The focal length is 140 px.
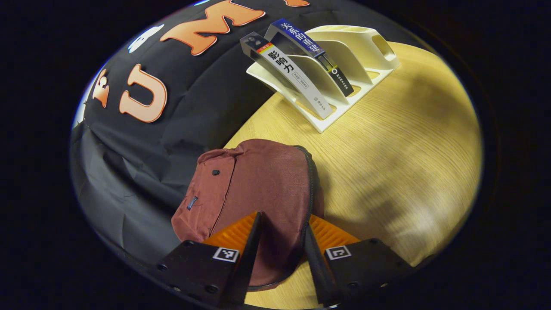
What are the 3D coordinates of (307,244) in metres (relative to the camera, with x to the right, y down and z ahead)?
(0.026, 0.078, 0.087)

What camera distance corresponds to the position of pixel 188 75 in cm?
37.5

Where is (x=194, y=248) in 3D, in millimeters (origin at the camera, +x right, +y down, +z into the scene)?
(-51, 66, 58)

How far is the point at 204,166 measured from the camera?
1.226 feet

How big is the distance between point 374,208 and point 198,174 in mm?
439

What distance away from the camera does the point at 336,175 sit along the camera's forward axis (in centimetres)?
19.7

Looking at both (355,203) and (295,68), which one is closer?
(355,203)

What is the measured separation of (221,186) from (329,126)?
0.257m

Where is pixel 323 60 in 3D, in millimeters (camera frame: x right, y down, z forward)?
(95, -213, 190)

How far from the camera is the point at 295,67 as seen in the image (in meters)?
0.191

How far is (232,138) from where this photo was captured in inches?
26.48

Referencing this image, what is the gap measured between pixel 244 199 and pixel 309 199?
104mm

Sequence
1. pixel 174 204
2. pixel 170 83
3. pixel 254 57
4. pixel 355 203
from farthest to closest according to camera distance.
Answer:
pixel 174 204 → pixel 170 83 → pixel 254 57 → pixel 355 203

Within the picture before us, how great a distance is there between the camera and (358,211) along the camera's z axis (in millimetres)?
143

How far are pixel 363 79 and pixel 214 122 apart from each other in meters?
0.613

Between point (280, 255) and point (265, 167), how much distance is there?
13.0 cm

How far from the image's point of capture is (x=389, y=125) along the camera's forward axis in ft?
0.512

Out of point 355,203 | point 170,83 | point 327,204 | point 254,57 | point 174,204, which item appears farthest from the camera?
point 174,204

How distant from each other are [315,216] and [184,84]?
2.088 feet

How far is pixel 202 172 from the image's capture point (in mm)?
362

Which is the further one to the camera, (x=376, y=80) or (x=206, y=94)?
(x=206, y=94)

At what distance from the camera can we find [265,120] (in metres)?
0.499

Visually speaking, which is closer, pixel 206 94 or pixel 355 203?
pixel 355 203
